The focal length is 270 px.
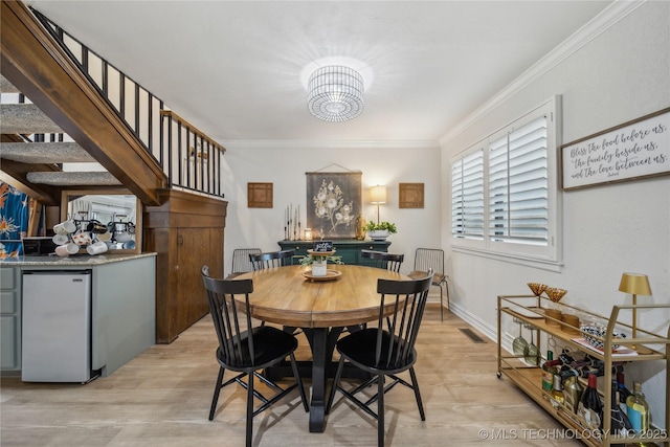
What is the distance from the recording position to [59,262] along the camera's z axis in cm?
208

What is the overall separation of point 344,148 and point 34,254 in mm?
3808

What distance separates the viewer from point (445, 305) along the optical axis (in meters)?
4.08

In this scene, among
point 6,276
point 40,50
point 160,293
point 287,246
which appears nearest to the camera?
point 40,50

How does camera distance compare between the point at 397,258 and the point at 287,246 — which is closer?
the point at 397,258

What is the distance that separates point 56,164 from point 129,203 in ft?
2.75

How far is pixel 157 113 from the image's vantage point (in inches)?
126

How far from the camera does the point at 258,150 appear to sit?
4398 millimetres

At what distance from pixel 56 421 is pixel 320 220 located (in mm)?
3330

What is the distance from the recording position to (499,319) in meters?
2.14

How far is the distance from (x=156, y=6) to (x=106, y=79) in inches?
40.0

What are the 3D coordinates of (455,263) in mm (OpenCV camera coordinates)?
(1703, 560, 3820)

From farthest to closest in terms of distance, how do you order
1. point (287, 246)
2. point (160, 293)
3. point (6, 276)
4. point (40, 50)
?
1. point (287, 246)
2. point (160, 293)
3. point (6, 276)
4. point (40, 50)

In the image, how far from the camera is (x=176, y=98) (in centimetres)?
295

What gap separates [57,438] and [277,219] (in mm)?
3186

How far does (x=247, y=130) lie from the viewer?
3.88m

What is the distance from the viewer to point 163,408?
184 centimetres

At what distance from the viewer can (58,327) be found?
206 cm

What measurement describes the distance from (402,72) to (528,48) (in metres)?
0.95

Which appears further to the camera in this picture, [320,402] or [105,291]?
[105,291]

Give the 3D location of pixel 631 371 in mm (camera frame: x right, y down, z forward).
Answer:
(1728, 859, 1579)

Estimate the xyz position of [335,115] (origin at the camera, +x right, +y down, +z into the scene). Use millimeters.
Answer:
(5, -968, 2436)
